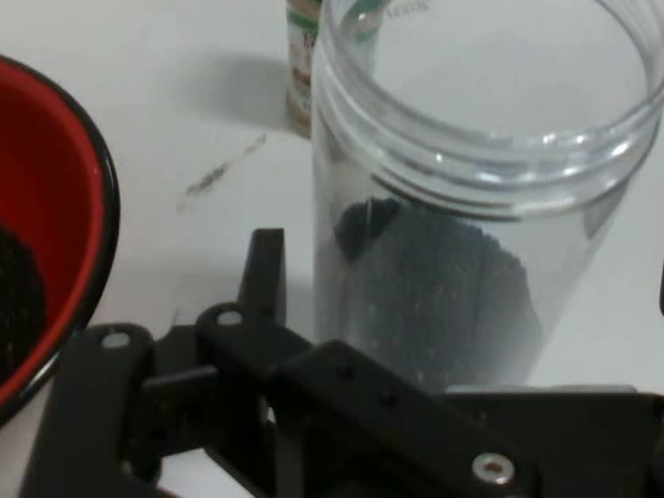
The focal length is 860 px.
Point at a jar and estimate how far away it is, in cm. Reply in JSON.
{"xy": [481, 146], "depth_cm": 13.0}
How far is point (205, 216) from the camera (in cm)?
32.9
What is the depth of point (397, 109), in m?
0.133
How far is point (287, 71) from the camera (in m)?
0.372
